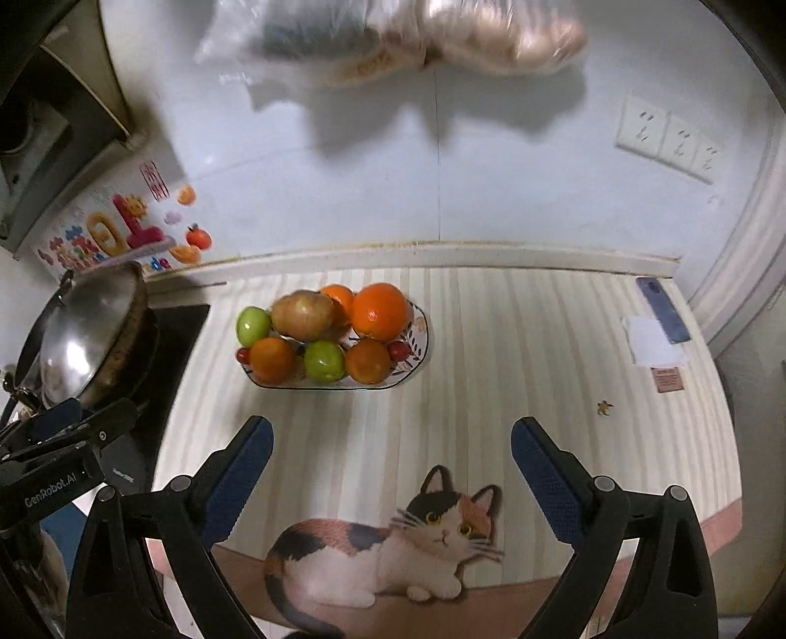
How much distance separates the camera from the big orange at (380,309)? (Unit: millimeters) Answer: 373 millimeters.
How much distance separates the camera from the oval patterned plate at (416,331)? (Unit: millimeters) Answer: 419 millimeters.
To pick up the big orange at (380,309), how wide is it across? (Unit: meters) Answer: 0.073 meters.
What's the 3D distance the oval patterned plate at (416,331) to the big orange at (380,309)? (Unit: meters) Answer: 0.071 meters.
